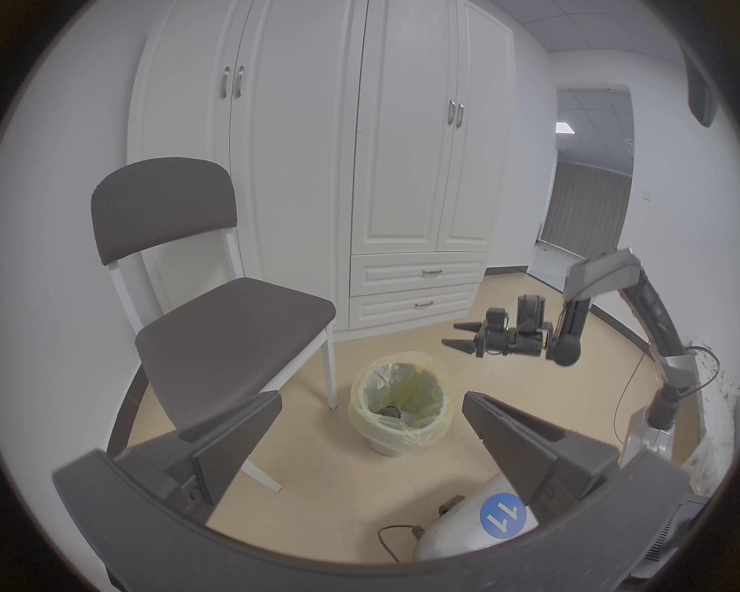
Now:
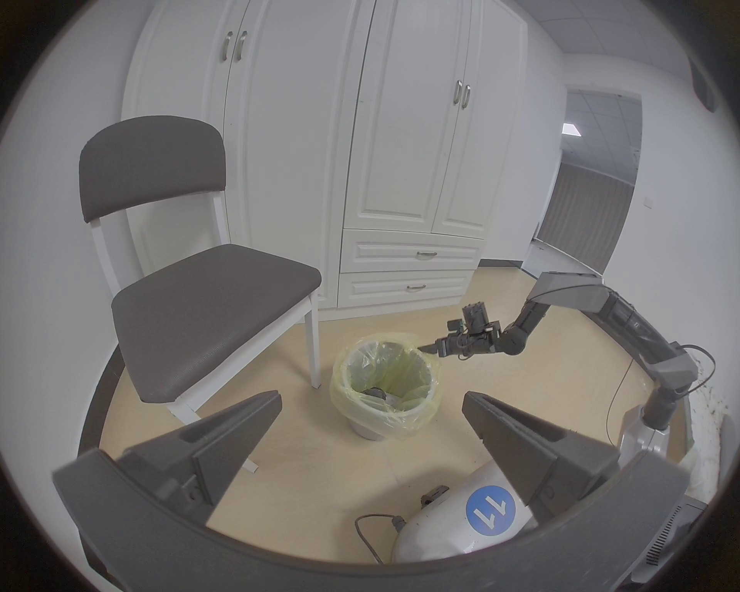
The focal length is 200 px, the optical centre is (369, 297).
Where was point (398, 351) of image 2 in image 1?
[410, 371]
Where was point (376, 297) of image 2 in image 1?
[386, 317]
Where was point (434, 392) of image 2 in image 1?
[446, 408]
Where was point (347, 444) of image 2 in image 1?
[366, 461]
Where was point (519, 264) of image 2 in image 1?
[525, 268]
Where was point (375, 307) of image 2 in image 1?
[386, 326]
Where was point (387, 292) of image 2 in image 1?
[396, 311]
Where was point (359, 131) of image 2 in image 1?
[359, 161]
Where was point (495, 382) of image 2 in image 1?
[507, 392]
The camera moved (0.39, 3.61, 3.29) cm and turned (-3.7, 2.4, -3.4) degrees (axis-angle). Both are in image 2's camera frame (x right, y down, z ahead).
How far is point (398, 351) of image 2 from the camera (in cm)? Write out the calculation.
Match in image 1: (410, 371)
Lens distortion: small
Without the rotation = (410, 371) rotated by (3.7, -2.4, 3.4) degrees = (397, 358)
Shift in y = 358 − 351 = 7 px, too small to triangulate
Depth ≈ 54.6 cm
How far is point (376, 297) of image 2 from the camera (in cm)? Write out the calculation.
Match in image 1: (386, 317)
Lens distortion: small
Without the rotation = (386, 317) rotated by (3.7, -2.4, 3.4) degrees = (377, 305)
Shift in y = 305 − 297 = 8 px, too small to triangulate
Depth ≈ 95.0 cm
